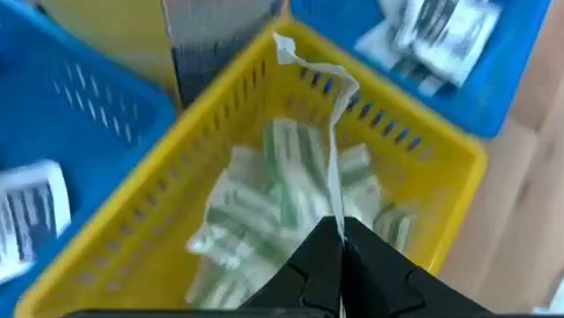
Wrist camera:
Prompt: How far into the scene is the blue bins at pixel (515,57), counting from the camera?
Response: Roughly 190 millimetres

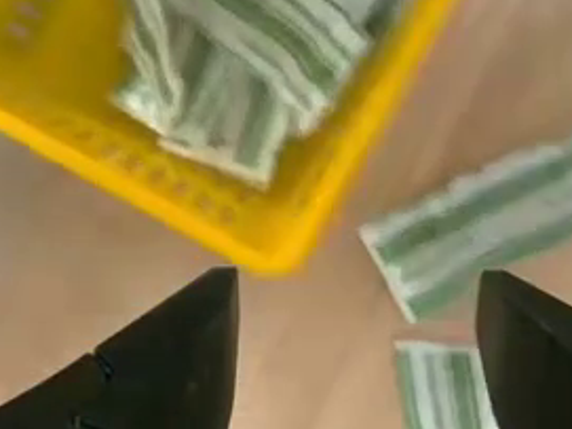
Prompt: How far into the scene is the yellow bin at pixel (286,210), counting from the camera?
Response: Roughly 181 millimetres

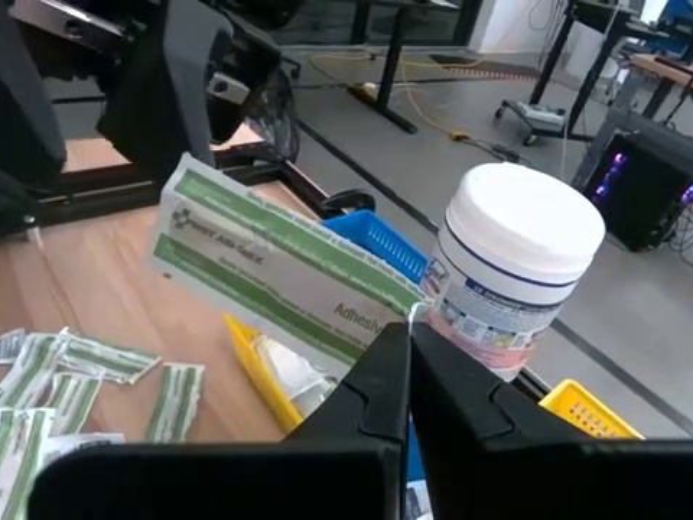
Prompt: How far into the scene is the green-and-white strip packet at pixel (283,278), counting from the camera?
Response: Roughly 118 millimetres

